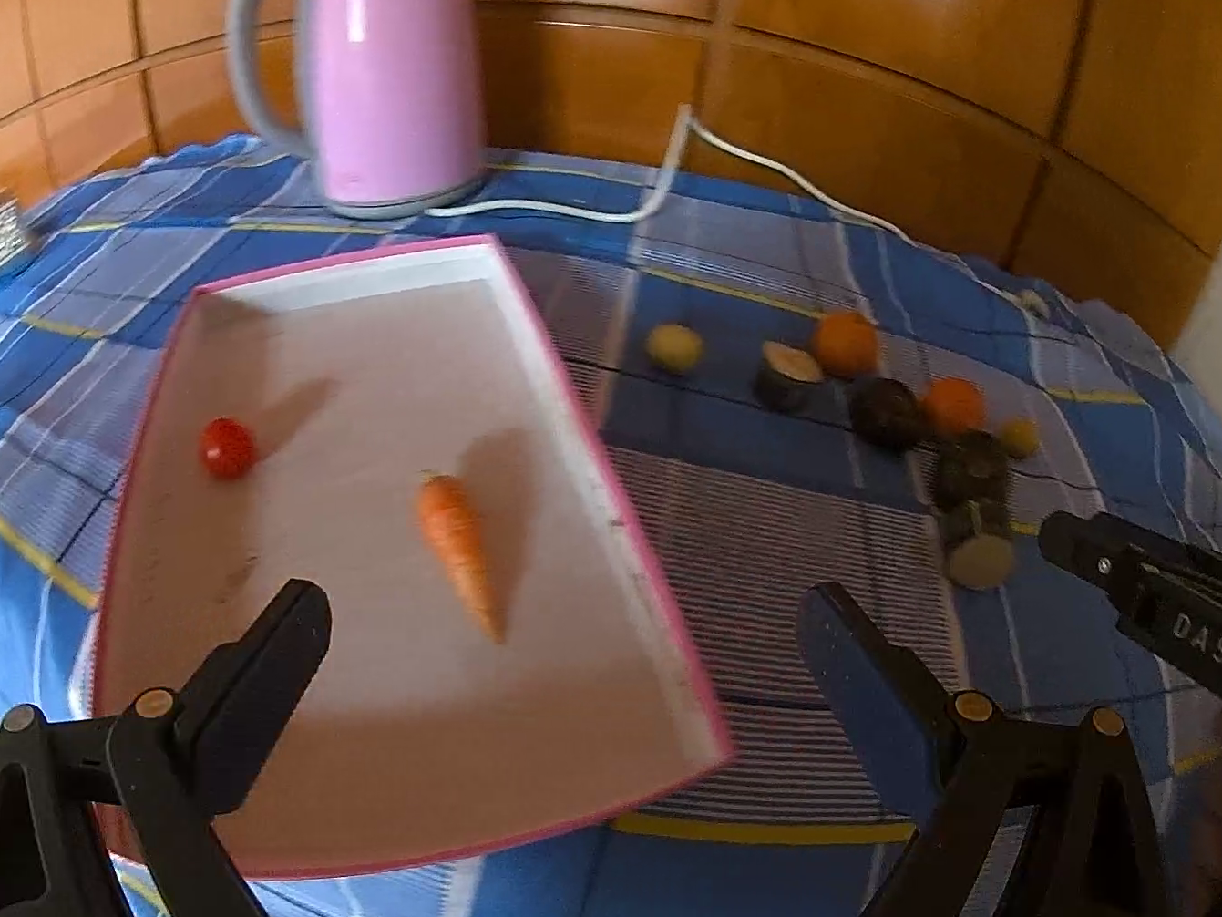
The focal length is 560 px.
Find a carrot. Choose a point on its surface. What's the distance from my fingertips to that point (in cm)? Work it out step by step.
Where the fingertips would meet: at (560, 564), depth ≈ 13.1 cm
Carrot: at (447, 517), depth ≈ 18.3 cm
Forward = object depth − fingertip depth = 18.3 − 13.1 = 5.2 cm
Right of the fingertips ≈ -3.8 cm
Down from the fingertips ≈ -0.2 cm
Total distance = √(forward² + right² + down²) = √(5.2² + (-3.8)² + (-0.2)²) = 6.4 cm
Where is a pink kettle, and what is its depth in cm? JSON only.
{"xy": [386, 73], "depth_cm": 32.1}
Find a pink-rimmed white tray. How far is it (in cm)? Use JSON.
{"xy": [376, 369], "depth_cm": 26.4}
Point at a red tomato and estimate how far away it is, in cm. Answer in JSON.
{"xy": [230, 451], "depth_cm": 20.1}
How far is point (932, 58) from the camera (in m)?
0.358
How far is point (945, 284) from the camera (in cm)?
37.2
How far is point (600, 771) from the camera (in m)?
0.141
